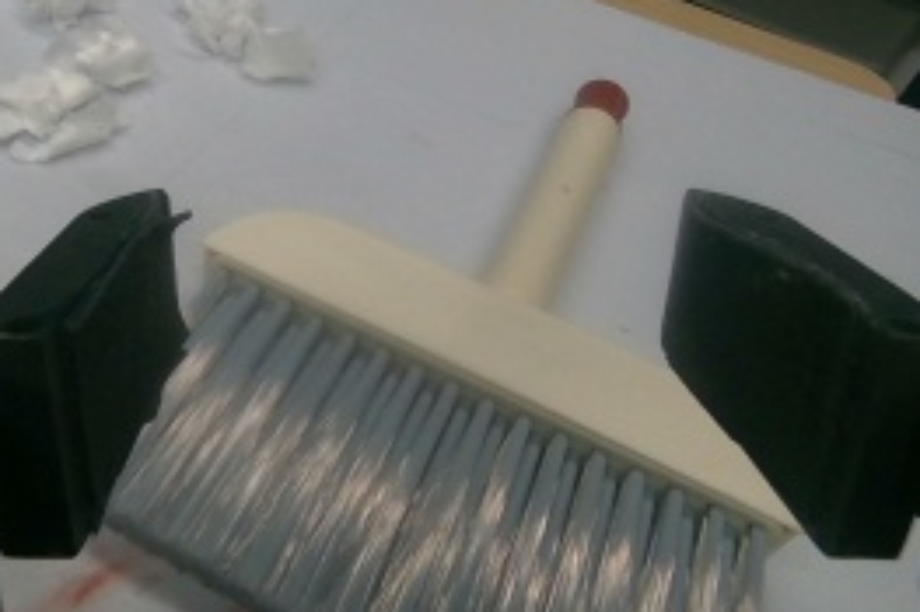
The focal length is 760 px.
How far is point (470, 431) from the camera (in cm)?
18.7
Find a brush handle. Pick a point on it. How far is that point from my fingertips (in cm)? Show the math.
Where the fingertips would meet: pixel (422, 261), depth ~ 11.2 cm
Brush handle: pixel (526, 271), depth ~ 24.6 cm
Forward = object depth - fingertip depth = 24.6 - 11.2 = 13.4 cm
Right of the fingertips ~ 4.4 cm
Down from the fingertips ~ 1.1 cm
Straight-line distance = sqrt(forward**2 + right**2 + down**2) = sqrt(13.4**2 + 4.4**2 + 1.1**2) = 14.1 cm
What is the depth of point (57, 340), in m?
0.07
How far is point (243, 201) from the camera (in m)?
0.25
